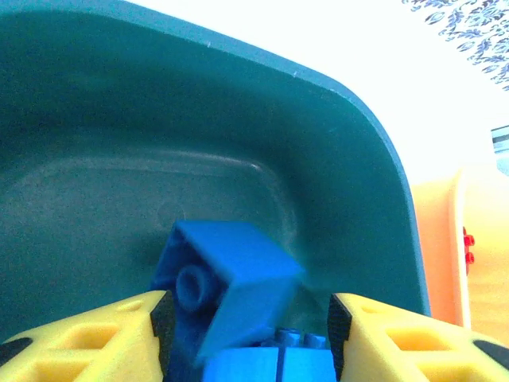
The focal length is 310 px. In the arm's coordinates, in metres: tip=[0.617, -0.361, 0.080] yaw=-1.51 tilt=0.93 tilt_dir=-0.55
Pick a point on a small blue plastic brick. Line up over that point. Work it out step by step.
Small blue plastic brick: pixel (232, 280)
Where the gripper would land: (243, 306)
Gap right in the picture ~ -0.008 m
Gap up in the picture ~ 0.007 m
Picture right, in the arm's axes = (cos(yaw), sin(yaw)) = (cos(-1.51), sin(-1.51)) = (0.061, -0.998)
Picture up, in the arm's axes = (-sin(yaw), cos(yaw)) = (0.998, 0.061)
Move = gap right * picture right + gap up * picture up = -0.008 * (0.061, -0.998) + 0.007 * (0.998, 0.061) = (0.006, 0.008) m
Goal = tip + move = (0.617, -0.361) + (0.006, 0.008) = (0.623, -0.353) m
Length of the move = sqrt(0.006**2 + 0.008**2) = 0.010 m
Already lined up (within 0.02 m)? 0.010 < 0.02, so yes
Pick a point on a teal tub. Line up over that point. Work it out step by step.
Teal tub: pixel (145, 119)
Where the gripper would land: (243, 306)
Gap right in the picture ~ -0.029 m
Gap up in the picture ~ 0.063 m
Picture right, in the arm's axes = (cos(yaw), sin(yaw)) = (cos(-1.51), sin(-1.51)) = (0.061, -0.998)
Picture up, in the arm's axes = (-sin(yaw), cos(yaw)) = (0.998, 0.061)
Move = gap right * picture right + gap up * picture up = -0.029 * (0.061, -0.998) + 0.063 * (0.998, 0.061) = (0.061, 0.033) m
Goal = tip + move = (0.617, -0.361) + (0.061, 0.033) = (0.678, -0.328) m
Length of the move = sqrt(0.061**2 + 0.033**2) = 0.069 m
Already lined up (within 0.02 m)? 0.069 >= 0.02, so no
